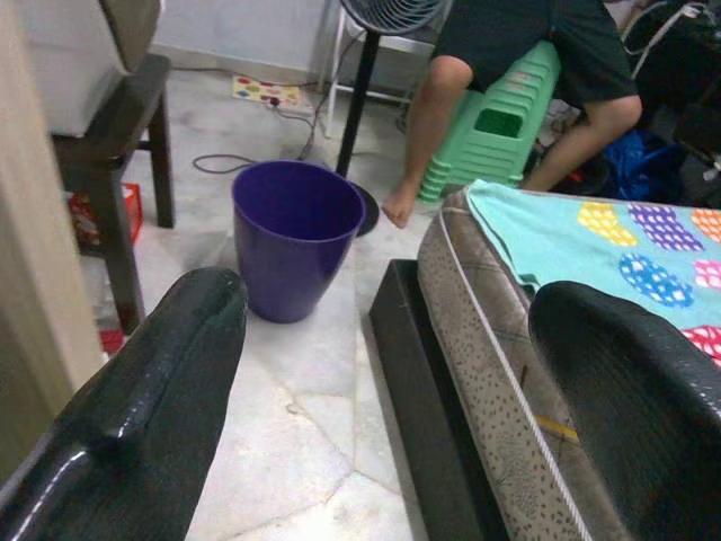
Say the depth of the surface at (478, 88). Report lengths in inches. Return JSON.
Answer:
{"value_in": 50.3}
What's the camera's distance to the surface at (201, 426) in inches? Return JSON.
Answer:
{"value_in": 3.0}
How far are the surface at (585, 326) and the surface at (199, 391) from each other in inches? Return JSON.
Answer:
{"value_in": 2.7}
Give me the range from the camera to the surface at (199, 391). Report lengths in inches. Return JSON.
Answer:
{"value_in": 2.9}
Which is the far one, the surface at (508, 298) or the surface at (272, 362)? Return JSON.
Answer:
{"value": "surface at (272, 362)"}
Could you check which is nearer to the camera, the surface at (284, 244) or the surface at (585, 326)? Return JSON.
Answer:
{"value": "surface at (585, 326)"}
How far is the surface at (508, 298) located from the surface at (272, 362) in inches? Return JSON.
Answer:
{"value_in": 21.3}
